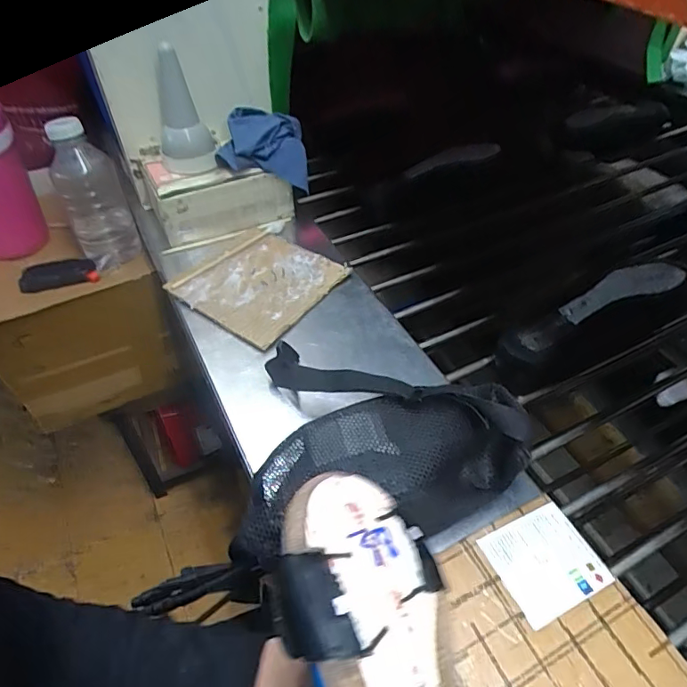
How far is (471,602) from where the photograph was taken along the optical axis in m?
0.402

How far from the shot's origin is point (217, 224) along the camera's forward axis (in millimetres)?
728

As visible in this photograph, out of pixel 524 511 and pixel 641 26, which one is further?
pixel 641 26

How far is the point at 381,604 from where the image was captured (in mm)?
236

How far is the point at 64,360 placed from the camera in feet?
2.711

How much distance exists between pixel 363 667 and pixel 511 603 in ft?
0.776

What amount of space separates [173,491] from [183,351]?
50.8 cm

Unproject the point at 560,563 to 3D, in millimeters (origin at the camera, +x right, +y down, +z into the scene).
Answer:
(182, 185, 421)

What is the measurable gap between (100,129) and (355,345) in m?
0.690

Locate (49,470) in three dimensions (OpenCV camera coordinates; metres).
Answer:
(-0.811, 0.350, 1.382)

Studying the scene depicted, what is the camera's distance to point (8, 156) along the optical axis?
0.782 metres

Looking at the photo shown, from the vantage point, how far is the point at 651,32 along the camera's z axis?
1098mm

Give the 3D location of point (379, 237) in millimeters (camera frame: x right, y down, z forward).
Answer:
(58, -172, 811)

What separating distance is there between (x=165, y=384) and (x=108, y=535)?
53.6 cm

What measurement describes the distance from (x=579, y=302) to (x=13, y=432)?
153.1 cm

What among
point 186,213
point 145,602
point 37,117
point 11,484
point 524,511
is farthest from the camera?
point 11,484

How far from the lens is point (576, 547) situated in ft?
1.417

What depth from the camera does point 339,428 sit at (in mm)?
447

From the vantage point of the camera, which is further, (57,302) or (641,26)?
(641,26)

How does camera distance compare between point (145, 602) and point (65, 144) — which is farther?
point (65, 144)

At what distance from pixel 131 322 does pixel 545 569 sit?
714 millimetres

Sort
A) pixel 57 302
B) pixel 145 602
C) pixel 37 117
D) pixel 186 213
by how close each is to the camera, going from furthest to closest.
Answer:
pixel 37 117 → pixel 57 302 → pixel 186 213 → pixel 145 602

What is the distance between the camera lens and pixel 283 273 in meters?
0.673
